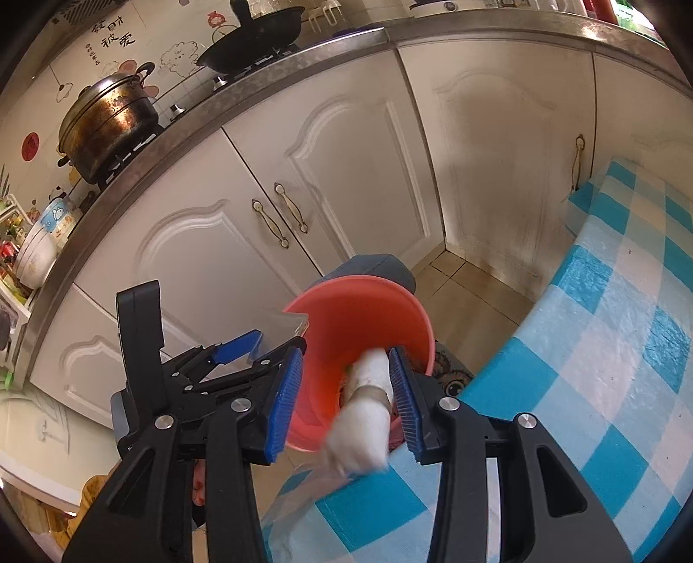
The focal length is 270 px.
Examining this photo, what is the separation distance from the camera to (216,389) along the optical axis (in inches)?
5.99

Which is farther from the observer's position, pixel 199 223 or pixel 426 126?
pixel 426 126

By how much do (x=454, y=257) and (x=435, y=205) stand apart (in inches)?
9.99

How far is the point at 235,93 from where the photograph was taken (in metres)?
0.315

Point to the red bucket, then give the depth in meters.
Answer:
(368, 312), 0.380 meters

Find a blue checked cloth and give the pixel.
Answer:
[607,347]

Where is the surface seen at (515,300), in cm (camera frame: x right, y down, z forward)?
(53.1, 4.3, 73.1)

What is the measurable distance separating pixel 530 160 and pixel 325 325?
490 mm

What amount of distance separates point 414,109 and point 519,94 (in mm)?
289

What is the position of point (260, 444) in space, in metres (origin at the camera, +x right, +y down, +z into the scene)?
(-0.025, 0.045, 0.063)

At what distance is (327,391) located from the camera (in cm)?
45.2

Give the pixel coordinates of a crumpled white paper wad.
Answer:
(364, 416)

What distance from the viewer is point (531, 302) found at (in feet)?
2.294

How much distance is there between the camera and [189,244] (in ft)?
1.411

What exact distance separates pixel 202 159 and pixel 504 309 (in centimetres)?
87.3

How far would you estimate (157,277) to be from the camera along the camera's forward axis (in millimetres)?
420

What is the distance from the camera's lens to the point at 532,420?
6.1cm

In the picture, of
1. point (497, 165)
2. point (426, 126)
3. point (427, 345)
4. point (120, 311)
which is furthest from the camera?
point (426, 126)

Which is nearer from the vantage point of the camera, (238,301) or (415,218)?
(238,301)

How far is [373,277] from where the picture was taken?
0.331 meters
